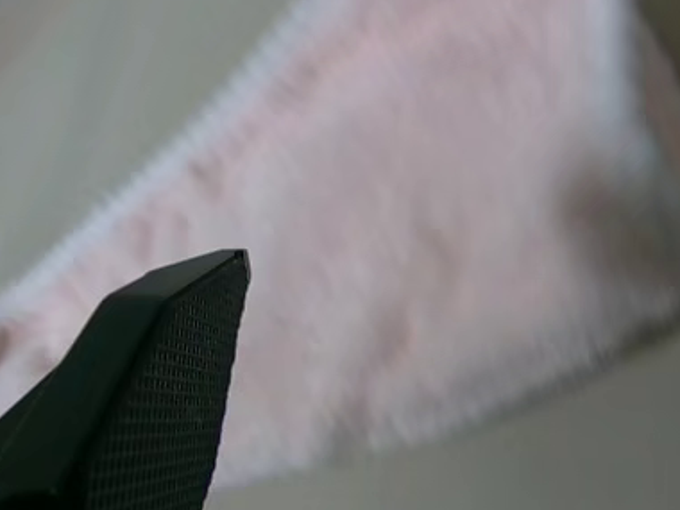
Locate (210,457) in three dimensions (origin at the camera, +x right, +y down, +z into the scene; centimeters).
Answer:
(-1.6, 2.4, 9.0)

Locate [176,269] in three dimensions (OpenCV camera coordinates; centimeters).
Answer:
(-2.1, 0.2, 9.4)

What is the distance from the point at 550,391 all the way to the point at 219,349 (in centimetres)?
6.7

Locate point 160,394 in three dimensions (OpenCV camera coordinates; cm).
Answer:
(-1.8, 1.4, 7.3)

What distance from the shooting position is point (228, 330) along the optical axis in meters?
0.099

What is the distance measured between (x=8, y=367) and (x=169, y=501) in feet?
1.020

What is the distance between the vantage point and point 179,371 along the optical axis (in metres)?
0.079

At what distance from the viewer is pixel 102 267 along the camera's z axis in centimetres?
30.3

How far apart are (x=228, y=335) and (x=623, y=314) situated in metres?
0.067

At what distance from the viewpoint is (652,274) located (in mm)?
116

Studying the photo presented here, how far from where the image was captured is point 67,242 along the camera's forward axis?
334 millimetres

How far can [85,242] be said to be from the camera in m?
0.320

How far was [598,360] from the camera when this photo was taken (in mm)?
123

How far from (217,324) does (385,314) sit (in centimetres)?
7.8

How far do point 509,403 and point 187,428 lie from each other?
77mm

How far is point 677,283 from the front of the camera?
113mm

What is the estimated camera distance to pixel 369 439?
6.53 inches
